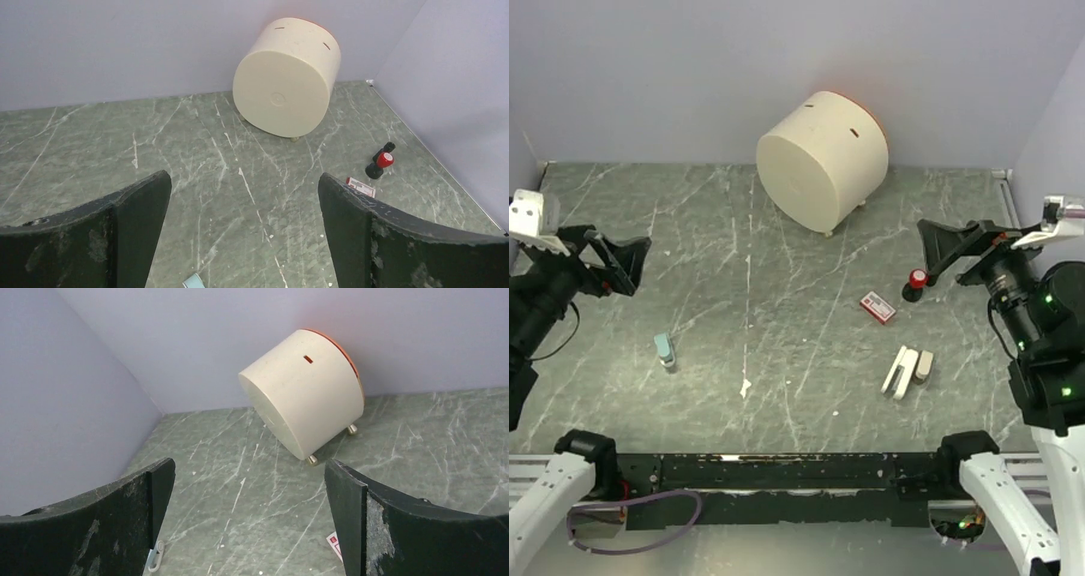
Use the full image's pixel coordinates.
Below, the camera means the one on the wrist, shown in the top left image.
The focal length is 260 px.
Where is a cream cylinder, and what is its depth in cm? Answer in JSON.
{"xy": [286, 82], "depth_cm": 55.9}
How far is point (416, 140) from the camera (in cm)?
82.1
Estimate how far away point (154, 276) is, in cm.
44.5
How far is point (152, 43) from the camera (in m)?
0.603
